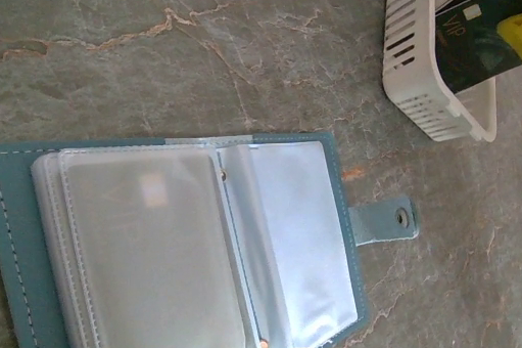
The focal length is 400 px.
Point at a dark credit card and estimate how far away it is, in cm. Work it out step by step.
Position in the image: (472, 53)
Edge pixels: (468, 0), (499, 72)
Apparent size = √((499 - 468)² + (72 - 0)²) = 78 px
Real size ≈ 5.5 cm
Depth = focal length × real size / apparent size = 400 × 5.5 / 78 = 28.2 cm
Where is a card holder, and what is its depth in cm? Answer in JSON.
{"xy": [195, 253], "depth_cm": 13.9}
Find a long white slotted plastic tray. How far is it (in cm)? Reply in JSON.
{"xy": [447, 115], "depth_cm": 26.3}
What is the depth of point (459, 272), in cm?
31.7
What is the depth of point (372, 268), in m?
0.234
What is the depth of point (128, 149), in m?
0.128
